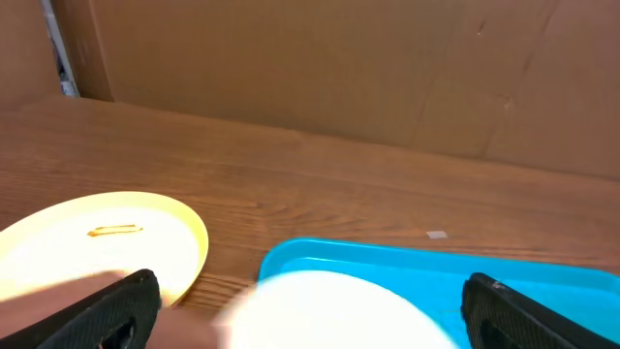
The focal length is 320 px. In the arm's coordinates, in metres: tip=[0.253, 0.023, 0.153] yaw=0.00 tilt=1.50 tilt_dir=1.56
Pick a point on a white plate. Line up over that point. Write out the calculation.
White plate: pixel (52, 253)
Going straight down, the gripper lands: below the picture
Error right in the picture ≈ -0.221 m
Error up in the picture ≈ 0.148 m
Picture right, in the arm's axes = (cos(yaw), sin(yaw)) = (cos(0.00), sin(0.00)) = (1.000, 0.000)
Picture up, in the arm's axes = (-sin(yaw), cos(yaw)) = (0.000, 1.000)
Move = error right × picture right + error up × picture up = -0.221 × (1.000, 0.000) + 0.148 × (0.000, 1.000) = (-0.221, 0.148) m
Goal = tip + move = (0.253, 0.023) + (-0.221, 0.148) = (0.032, 0.171) m
Distance to move = √((-0.221)² + 0.148²) = 0.266 m
Lined up before moving (within 0.02 m)? 0.266 ≥ 0.02, so no
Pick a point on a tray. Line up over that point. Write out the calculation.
Tray: pixel (424, 275)
Going straight down, the gripper lands: below the picture
Error right in the picture ≈ 0.143 m
Error up in the picture ≈ 0.166 m
Picture right, in the arm's axes = (cos(yaw), sin(yaw)) = (cos(0.00), sin(0.00)) = (1.000, 0.000)
Picture up, in the arm's axes = (-sin(yaw), cos(yaw)) = (0.000, 1.000)
Move = error right × picture right + error up × picture up = 0.143 × (1.000, 0.000) + 0.166 × (0.000, 1.000) = (0.143, 0.166) m
Goal = tip + move = (0.253, 0.023) + (0.143, 0.166) = (0.396, 0.189) m
Distance to move = √(0.143² + 0.166²) = 0.219 m
Lined up before moving (within 0.02 m)? 0.219 ≥ 0.02, so no
